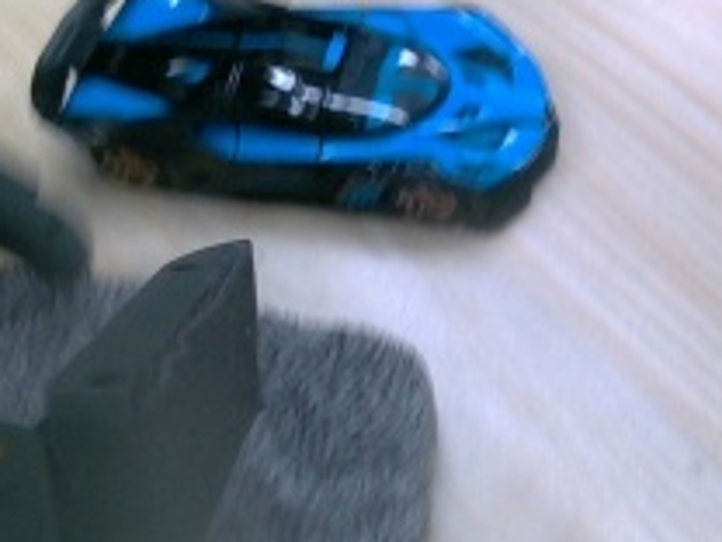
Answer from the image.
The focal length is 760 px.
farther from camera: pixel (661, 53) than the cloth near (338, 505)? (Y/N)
Y
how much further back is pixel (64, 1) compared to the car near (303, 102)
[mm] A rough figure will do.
By about 83 mm.
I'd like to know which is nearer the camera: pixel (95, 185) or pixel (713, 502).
The closer one is pixel (713, 502).
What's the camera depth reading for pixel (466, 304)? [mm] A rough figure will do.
Approximately 205 mm.
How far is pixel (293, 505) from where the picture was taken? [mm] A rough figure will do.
The camera is 162 mm from pixel (293, 505).
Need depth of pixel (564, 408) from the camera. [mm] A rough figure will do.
Somewhere near 186 mm.
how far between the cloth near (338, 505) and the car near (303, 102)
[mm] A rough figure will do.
About 110 mm apart.
